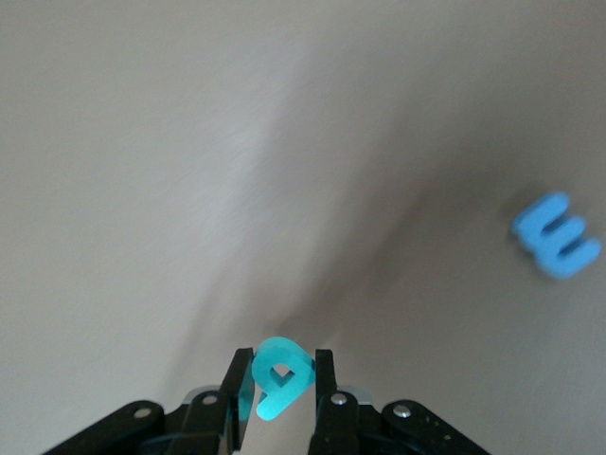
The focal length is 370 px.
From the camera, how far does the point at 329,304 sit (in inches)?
7.26

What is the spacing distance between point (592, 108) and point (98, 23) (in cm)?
22.7

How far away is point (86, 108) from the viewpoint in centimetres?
17.3

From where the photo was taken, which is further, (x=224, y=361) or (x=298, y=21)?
(x=224, y=361)

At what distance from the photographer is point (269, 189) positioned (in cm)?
17.6

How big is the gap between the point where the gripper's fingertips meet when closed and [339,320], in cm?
3.9

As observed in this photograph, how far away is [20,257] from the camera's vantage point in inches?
7.36

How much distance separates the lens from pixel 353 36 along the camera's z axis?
162 millimetres

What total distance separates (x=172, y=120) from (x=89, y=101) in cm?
4.1

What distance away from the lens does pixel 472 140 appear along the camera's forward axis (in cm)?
16.8

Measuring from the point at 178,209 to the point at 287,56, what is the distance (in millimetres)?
88

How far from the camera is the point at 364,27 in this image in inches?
6.36

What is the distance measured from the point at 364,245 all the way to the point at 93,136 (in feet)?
0.461

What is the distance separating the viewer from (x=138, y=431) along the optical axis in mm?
102

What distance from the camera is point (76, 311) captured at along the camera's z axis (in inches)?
7.52

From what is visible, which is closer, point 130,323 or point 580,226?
point 580,226

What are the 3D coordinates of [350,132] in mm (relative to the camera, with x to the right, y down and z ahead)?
(21, -46, 170)

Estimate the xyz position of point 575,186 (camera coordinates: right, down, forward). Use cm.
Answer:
(12.6, -2.1, 17.0)

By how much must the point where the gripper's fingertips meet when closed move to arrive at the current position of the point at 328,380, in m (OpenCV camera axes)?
(0.018, -0.008, -0.032)

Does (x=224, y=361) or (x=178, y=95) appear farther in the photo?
(x=224, y=361)

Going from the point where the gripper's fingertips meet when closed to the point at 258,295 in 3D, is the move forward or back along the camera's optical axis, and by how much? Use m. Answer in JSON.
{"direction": "forward", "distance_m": 0.021}

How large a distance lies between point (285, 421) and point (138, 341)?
8.9 centimetres

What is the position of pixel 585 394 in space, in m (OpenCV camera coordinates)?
(0.144, 0.084, 0.187)

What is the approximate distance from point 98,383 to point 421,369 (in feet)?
0.570

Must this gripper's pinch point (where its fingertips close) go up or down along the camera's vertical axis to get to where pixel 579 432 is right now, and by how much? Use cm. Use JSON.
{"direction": "down", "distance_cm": 4.3}
